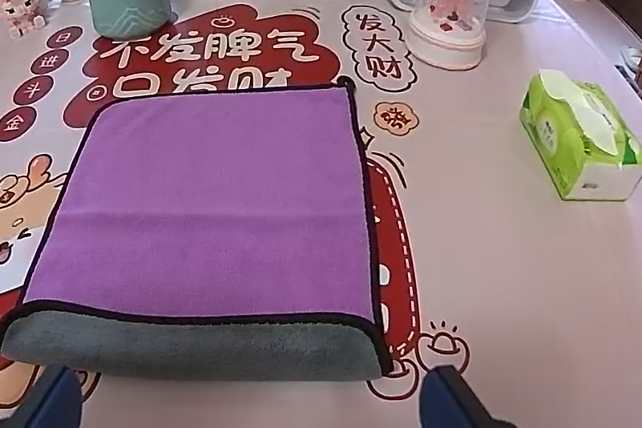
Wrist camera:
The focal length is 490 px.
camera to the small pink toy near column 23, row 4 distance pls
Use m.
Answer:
The small pink toy near column 23, row 4 sits about 0.648m away.
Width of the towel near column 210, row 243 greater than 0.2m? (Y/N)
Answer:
Y
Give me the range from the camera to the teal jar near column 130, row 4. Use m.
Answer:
Maybe 0.584m.
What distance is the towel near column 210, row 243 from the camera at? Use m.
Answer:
Around 0.407m.
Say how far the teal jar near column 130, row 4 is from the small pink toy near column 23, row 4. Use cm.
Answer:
approx 21.5cm
